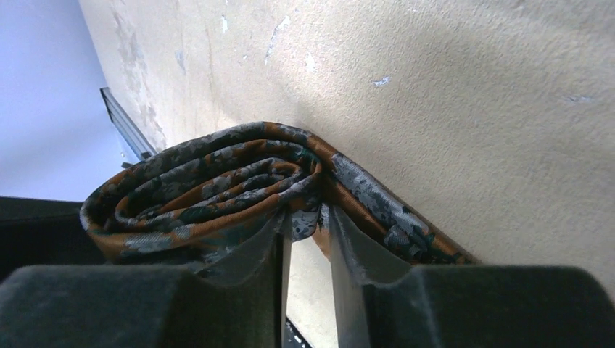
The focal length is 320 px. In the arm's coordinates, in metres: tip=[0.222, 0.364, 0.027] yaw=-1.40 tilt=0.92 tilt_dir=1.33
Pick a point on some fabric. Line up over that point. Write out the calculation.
Fabric: at (195, 199)
Where the gripper would land: (309, 211)
Gap right in the picture ≈ -0.023 m
Gap up in the picture ≈ 0.015 m
Picture right, in the arm's axes = (cos(yaw), sin(yaw)) = (cos(-1.40), sin(-1.40)) = (0.170, -0.985)
Picture up, in the arm's axes = (-sin(yaw), cos(yaw)) = (0.985, 0.170)
Move = gap right * picture right + gap up * picture up = -0.023 * (0.170, -0.985) + 0.015 * (0.985, 0.170) = (0.011, 0.025) m
Target = tip + move = (0.222, 0.364) + (0.011, 0.025) = (0.233, 0.389) m
Length of the move = sqrt(0.011^2 + 0.025^2) = 0.027 m
Lined up already (within 0.02 m)? 0.027 >= 0.02, so no
